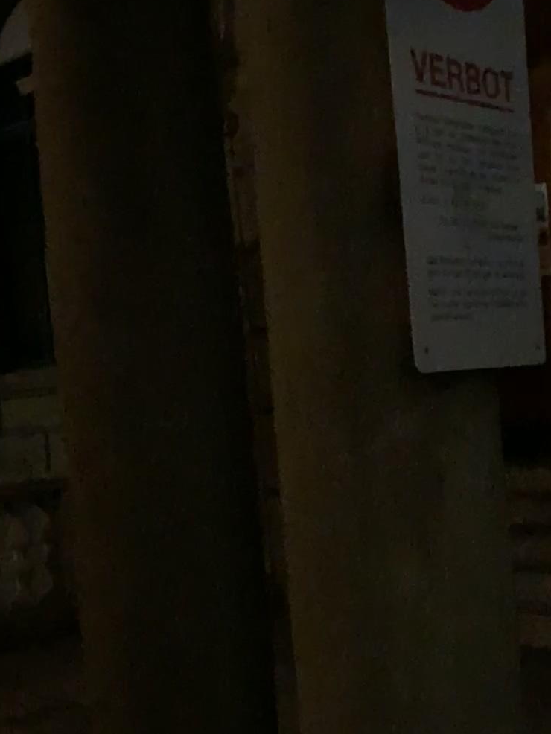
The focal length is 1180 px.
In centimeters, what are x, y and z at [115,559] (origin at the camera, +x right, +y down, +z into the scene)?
(-34, 40, 249)

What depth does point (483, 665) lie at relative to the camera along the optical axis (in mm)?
2012

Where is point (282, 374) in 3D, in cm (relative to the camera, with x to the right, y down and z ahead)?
(1, 1, 212)

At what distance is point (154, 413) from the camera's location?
2.50 m

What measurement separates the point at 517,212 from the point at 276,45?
513 millimetres

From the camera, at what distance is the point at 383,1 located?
6.59 feet

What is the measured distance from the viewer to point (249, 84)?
2118 mm

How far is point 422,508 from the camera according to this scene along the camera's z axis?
1.99 m

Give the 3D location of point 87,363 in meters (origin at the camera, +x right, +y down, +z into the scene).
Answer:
(-0.39, -0.01, 2.52)

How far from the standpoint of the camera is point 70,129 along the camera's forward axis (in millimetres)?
2525

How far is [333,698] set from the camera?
79.9 inches

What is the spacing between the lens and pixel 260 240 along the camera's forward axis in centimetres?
213

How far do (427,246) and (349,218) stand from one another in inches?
5.9

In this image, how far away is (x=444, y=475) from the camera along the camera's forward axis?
2.00 meters
